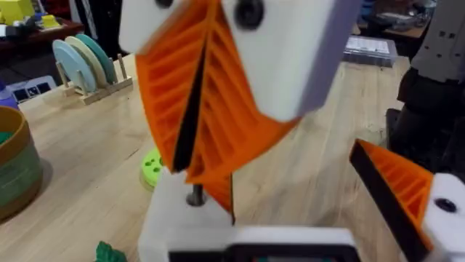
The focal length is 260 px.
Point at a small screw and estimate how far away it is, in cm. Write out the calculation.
Pixel: (195, 196)
Endpoints: (196, 184), (196, 207)
Size in pixels = 207 - 184 = 23 px
Actual size ≈ 1.0 cm
Depth = focal length × actual size / size in pixels = 260 × 1.0 / 23 = 11.3 cm
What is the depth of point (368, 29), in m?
1.259
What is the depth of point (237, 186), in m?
0.378
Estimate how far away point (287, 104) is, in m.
0.073
